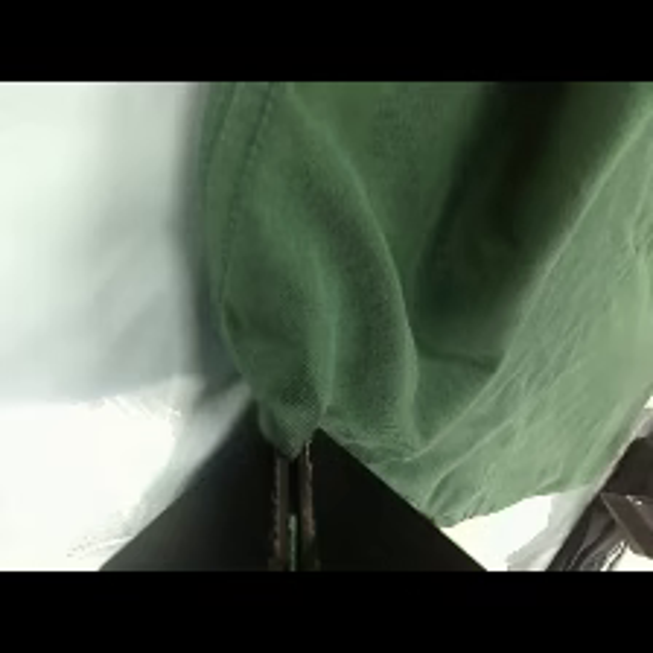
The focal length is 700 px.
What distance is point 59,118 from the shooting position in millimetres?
109
